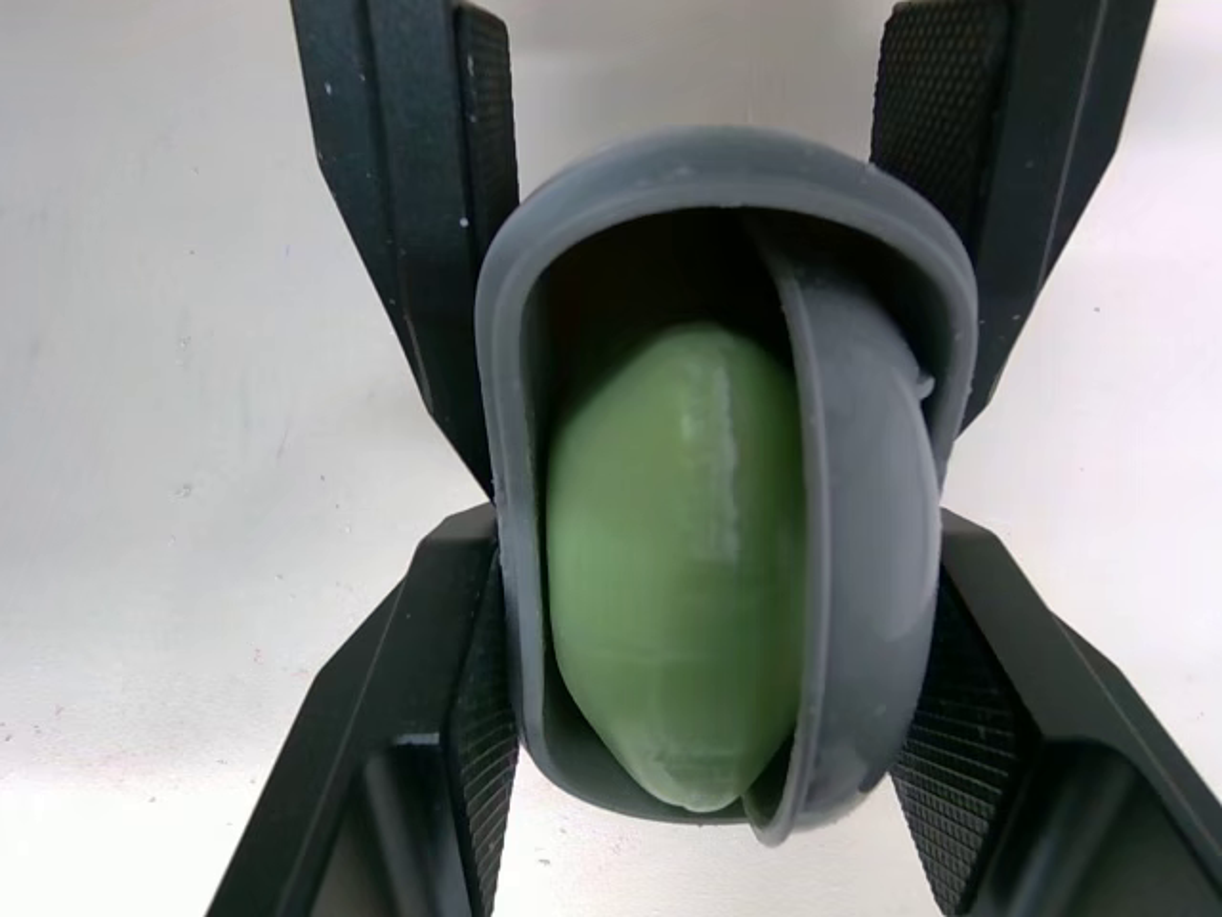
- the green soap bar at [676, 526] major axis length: 0.041 metres
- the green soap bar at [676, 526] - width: 0.021 metres
